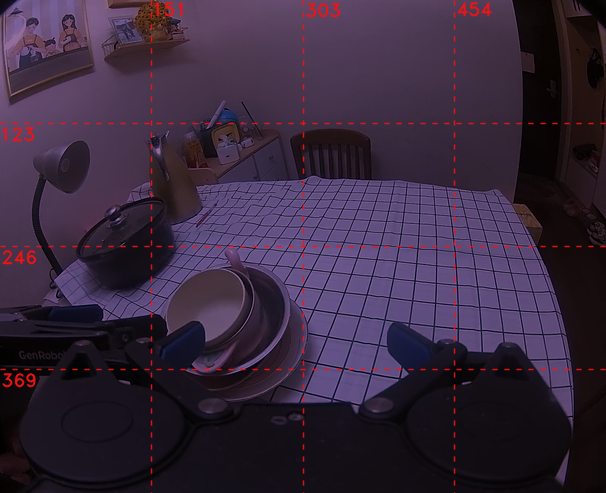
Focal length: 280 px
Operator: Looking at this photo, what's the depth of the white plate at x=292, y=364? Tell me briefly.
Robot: Estimated at 13.0 in.
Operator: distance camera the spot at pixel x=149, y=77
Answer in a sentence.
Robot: The camera is 38.3 in from the spot at pixel x=149, y=77.
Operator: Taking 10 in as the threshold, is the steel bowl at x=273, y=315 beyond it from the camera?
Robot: yep
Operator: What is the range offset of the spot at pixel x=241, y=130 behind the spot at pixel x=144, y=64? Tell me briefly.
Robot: Close to 17.9 in.
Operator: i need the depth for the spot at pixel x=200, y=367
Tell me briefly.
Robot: About 11.1 in from the camera.
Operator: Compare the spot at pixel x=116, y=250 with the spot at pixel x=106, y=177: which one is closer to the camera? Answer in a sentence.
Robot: The spot at pixel x=116, y=250 is closer.
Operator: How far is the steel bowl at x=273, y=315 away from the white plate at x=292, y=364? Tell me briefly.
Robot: 2.6 in
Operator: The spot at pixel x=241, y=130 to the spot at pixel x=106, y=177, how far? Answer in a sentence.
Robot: I'd say 29.3 in.
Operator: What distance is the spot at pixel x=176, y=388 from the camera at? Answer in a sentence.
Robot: That's 2.4 in.
